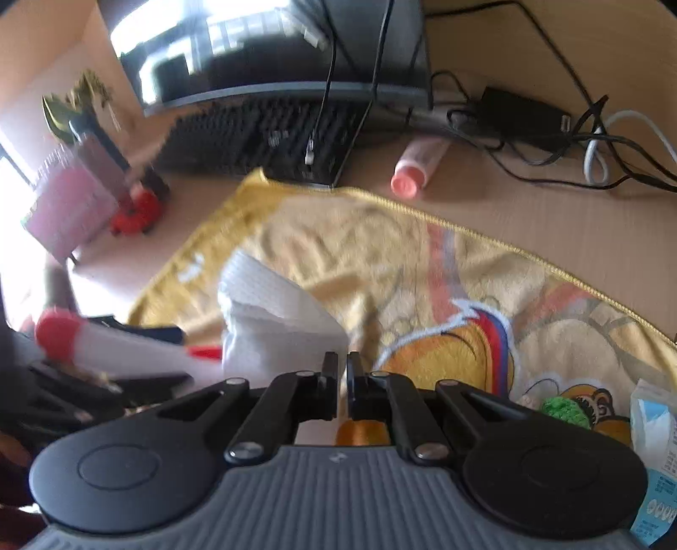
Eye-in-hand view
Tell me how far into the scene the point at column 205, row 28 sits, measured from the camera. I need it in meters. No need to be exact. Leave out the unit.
0.28
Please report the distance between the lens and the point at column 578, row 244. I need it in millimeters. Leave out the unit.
210
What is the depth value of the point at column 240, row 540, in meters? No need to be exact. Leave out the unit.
0.03
